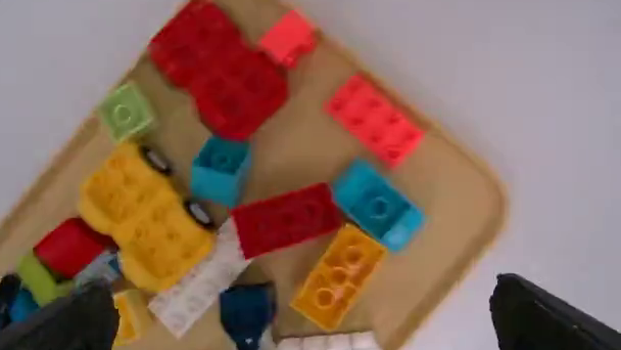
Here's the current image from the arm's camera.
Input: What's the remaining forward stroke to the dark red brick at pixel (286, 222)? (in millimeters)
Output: Around 137 millimeters.
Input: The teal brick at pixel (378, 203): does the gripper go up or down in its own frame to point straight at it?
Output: Down.
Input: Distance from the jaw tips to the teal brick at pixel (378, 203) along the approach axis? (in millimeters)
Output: Around 148 millimeters.
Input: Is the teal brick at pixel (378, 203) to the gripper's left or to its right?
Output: Right.
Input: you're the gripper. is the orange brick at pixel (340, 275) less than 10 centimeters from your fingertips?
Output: No.
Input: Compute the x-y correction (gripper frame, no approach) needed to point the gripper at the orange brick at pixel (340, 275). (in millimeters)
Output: Right 24 millimeters, down 111 millimeters.
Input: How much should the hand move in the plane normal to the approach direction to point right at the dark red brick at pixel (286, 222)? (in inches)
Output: Left 0.4 inches, down 3.1 inches.
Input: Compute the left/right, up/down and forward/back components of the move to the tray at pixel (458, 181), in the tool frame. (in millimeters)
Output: Right 107 millimeters, down 66 millimeters, forward 169 millimeters.
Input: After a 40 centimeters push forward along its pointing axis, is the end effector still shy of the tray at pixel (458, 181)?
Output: No.
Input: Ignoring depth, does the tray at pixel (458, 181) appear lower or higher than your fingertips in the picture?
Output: Higher.
